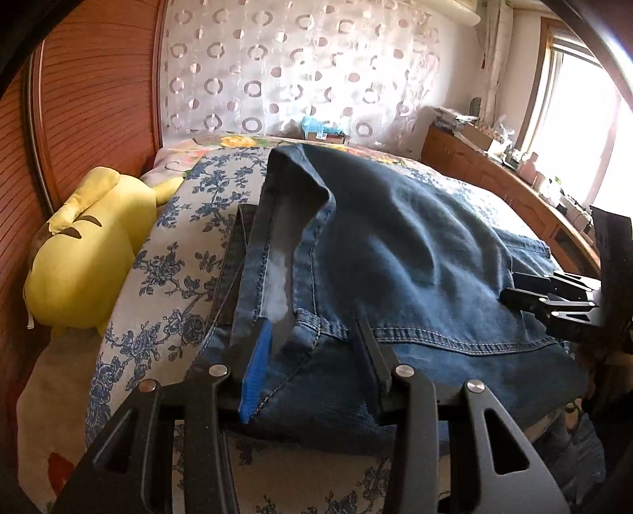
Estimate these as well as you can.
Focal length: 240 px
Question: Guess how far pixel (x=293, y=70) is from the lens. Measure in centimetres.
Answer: 140.9 cm

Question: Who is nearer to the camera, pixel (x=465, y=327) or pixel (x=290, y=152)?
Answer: Pixel (x=465, y=327)

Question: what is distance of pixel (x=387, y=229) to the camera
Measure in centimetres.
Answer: 16.1 cm

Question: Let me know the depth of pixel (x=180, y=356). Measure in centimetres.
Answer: 12.7 cm

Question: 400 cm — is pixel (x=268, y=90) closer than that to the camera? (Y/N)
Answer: Y

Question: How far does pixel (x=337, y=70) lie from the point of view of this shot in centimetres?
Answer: 143.7 cm

